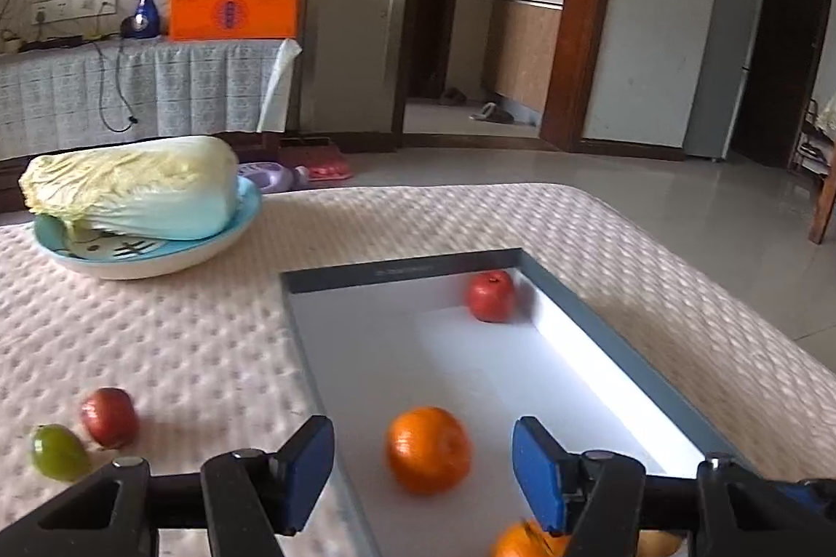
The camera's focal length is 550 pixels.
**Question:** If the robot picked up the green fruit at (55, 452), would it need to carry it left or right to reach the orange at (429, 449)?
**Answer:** right

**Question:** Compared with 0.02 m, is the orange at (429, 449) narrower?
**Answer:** no

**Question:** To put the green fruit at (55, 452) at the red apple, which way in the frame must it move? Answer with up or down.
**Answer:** up

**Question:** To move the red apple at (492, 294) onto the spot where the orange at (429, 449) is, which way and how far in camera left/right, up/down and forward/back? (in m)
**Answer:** left 0.043 m / down 0.067 m / back 0.130 m

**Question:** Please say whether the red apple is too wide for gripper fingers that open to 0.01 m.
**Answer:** yes

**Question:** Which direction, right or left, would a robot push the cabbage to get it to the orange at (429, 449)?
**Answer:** right

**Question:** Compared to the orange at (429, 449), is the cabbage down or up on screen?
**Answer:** up

